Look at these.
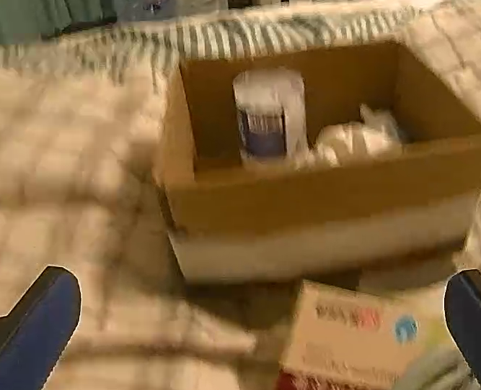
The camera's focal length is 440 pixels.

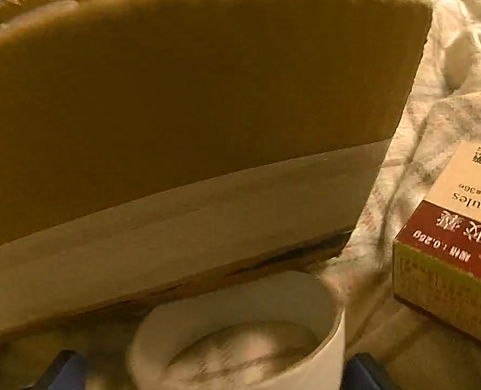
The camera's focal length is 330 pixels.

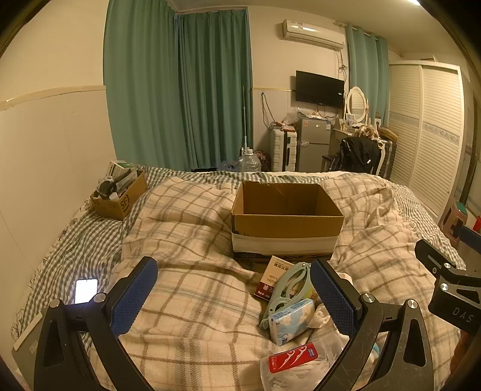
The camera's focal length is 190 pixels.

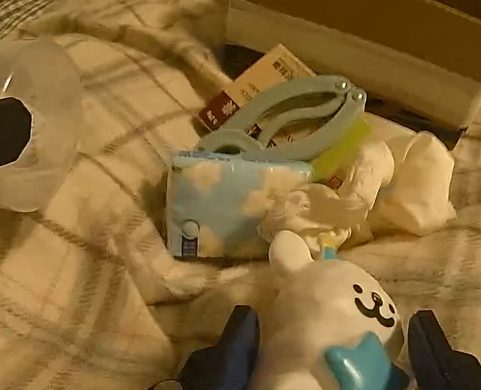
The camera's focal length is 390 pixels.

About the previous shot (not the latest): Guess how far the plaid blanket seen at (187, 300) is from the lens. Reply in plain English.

Somewhere near 0.228 m.

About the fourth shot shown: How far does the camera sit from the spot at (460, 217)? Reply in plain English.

0.174 m from the camera.

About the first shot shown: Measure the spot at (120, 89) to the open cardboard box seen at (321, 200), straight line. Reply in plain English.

That's roughly 0.303 m.

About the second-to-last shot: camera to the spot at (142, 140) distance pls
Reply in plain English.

That's 1.233 m.

